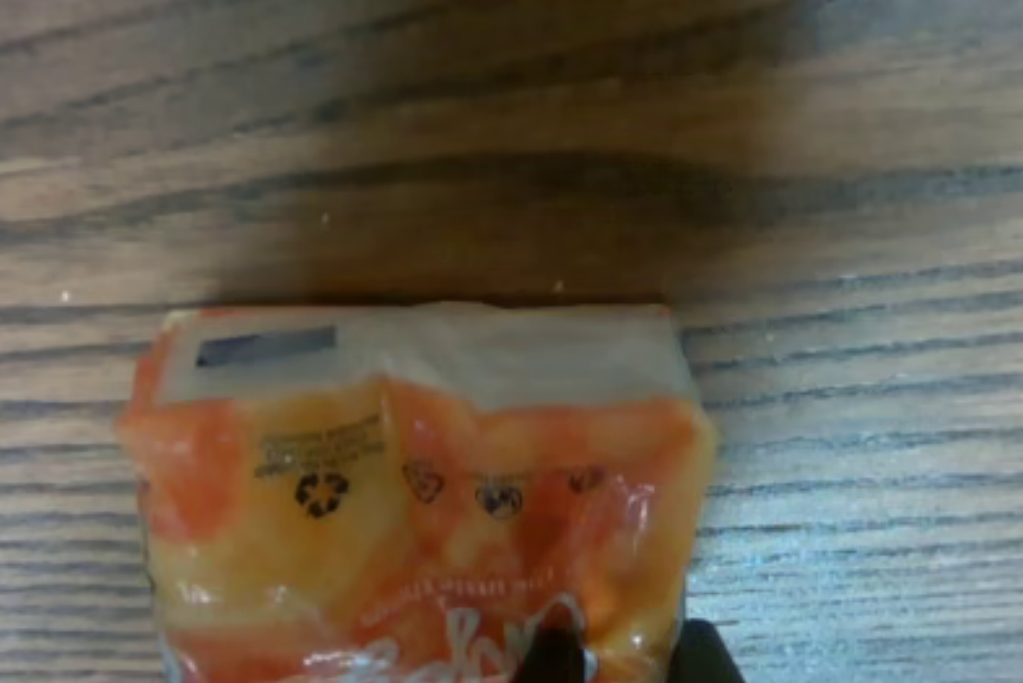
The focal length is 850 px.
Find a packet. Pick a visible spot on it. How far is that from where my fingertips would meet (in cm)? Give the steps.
Where the fingertips would meet: at (601, 669), depth ~ 9.5 cm
Packet: at (427, 468), depth ~ 8.7 cm
Ahead = object depth - fingertip depth = 8.7 - 9.5 = -0.8 cm
Right of the fingertips ~ -1.8 cm
Down from the fingertips ~ -2.4 cm
Total distance = sqrt(ahead**2 + right**2 + down**2) = sqrt((-0.8)**2 + (-1.8)**2 + (-2.4)**2) = 3.1 cm
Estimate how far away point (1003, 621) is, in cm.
10.7
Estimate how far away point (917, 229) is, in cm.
8.6
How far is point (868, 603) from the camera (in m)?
0.11
